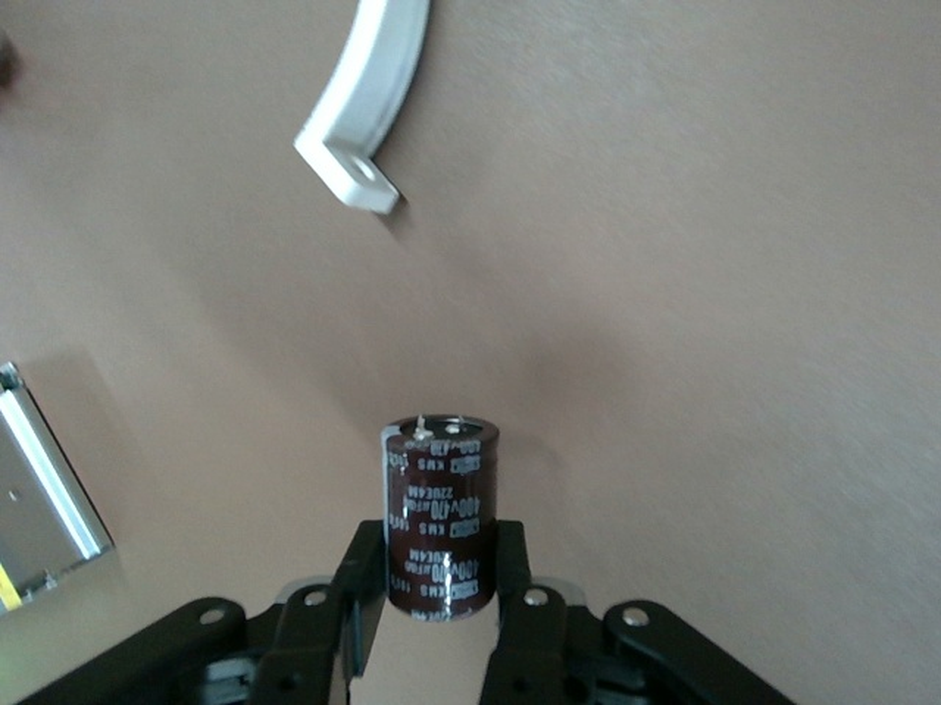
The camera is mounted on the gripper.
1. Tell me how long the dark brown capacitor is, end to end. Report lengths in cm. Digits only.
5.0
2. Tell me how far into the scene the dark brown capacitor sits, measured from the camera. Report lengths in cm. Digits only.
13.5
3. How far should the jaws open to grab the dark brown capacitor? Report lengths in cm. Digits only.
2.7
